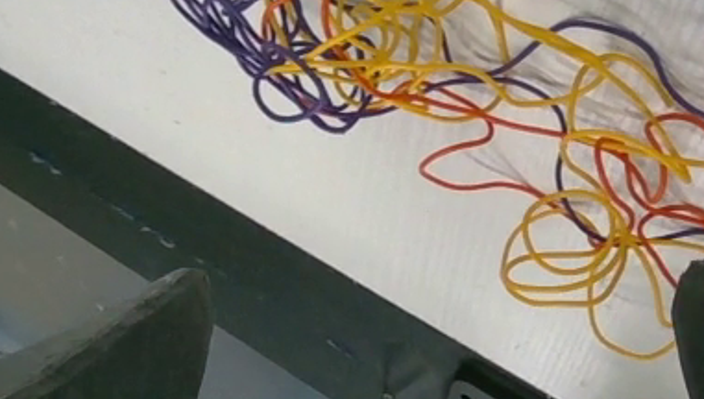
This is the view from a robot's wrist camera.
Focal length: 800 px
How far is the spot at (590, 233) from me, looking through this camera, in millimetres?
275 mm
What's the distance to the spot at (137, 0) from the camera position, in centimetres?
34.8 cm
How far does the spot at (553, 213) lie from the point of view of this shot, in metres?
0.280 m
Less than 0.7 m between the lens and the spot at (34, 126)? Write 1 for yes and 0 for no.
1
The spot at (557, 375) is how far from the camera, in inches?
13.6 in
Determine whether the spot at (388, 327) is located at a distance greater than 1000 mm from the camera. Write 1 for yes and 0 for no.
0
